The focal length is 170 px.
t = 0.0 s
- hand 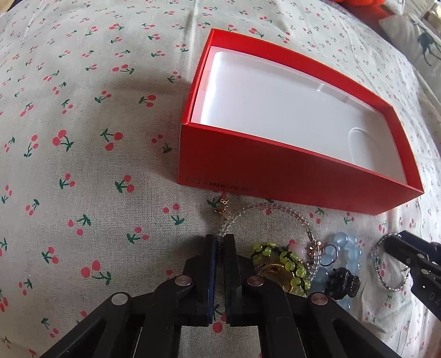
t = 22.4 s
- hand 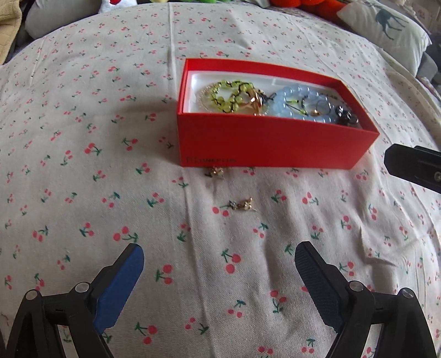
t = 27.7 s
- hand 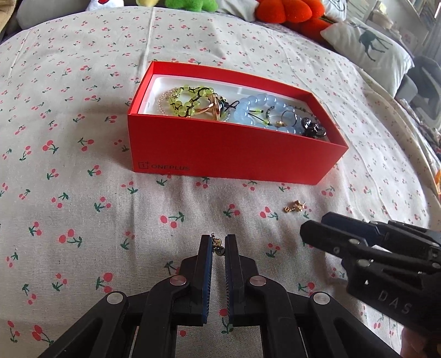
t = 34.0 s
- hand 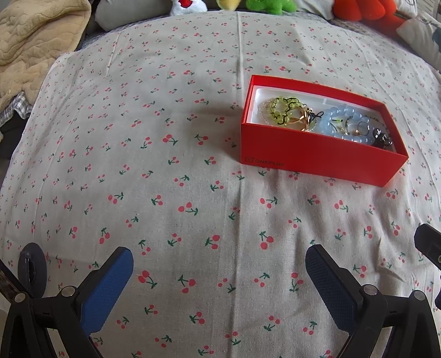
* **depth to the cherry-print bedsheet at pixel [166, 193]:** 20 centimeters
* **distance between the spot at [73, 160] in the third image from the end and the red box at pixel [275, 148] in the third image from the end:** 18 centimeters
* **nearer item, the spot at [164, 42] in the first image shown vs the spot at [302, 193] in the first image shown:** the spot at [302, 193] in the first image shown
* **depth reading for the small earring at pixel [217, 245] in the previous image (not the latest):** 14 centimeters
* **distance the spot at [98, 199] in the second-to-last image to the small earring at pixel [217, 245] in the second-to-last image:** 9 centimeters
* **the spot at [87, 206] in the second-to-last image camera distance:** 12 centimeters
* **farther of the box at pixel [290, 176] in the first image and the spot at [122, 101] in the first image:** the spot at [122, 101] in the first image
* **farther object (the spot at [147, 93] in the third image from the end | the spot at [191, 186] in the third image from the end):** the spot at [147, 93] in the third image from the end
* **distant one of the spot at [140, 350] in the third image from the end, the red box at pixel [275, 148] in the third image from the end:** the red box at pixel [275, 148] in the third image from the end
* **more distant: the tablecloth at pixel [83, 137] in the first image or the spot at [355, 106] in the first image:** the spot at [355, 106] in the first image
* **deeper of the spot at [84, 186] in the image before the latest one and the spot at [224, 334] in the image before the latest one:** the spot at [84, 186] in the image before the latest one
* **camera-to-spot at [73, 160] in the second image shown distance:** 15 centimeters
